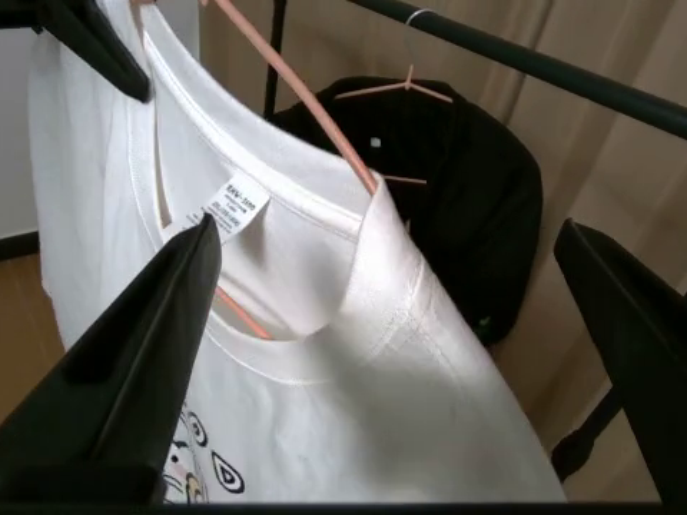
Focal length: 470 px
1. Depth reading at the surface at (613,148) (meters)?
Approximately 0.69 m
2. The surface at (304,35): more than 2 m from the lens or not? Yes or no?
No
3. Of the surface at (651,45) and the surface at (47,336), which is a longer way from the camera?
The surface at (47,336)
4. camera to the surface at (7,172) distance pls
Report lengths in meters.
Approximately 1.51 m
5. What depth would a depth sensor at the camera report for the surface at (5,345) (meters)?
Approximately 1.41 m
